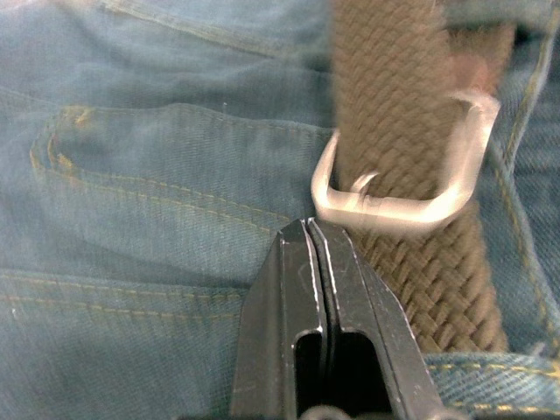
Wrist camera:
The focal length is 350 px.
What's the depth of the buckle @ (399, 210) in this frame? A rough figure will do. About 8 centimeters.
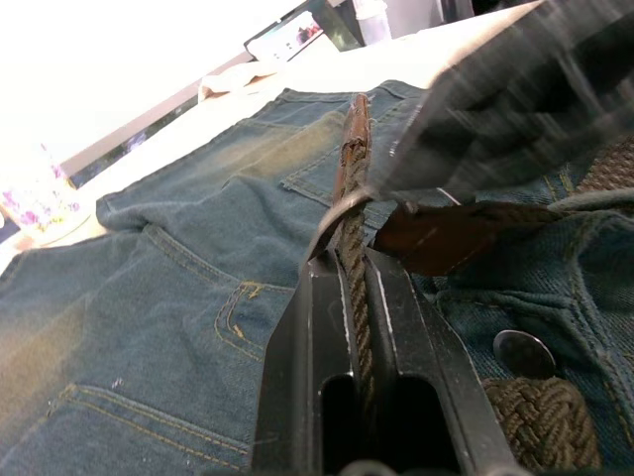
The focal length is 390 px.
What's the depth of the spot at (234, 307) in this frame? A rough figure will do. About 21 centimeters.
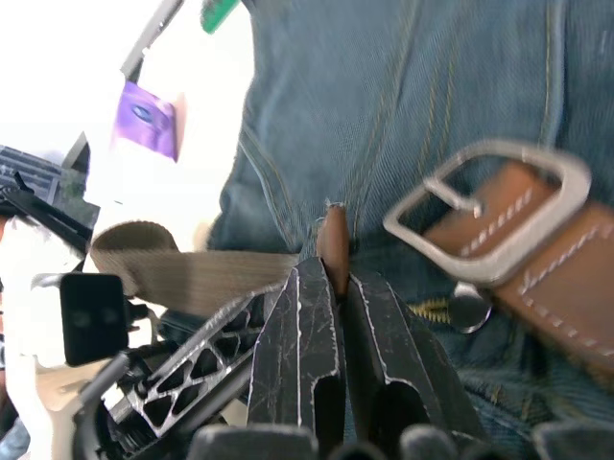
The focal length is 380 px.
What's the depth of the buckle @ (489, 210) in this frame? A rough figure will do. About 11 centimeters.
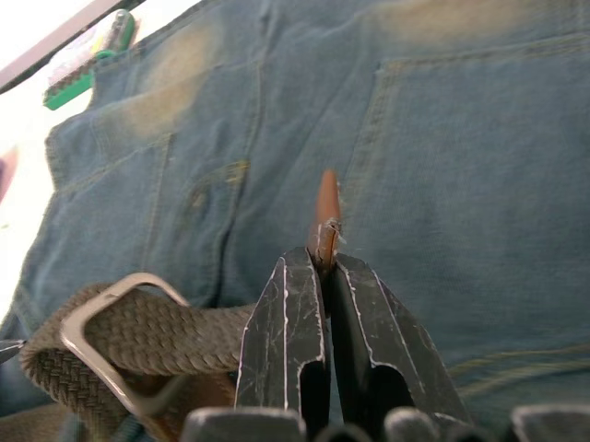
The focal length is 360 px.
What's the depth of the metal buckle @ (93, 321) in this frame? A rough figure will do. About 14 centimeters.
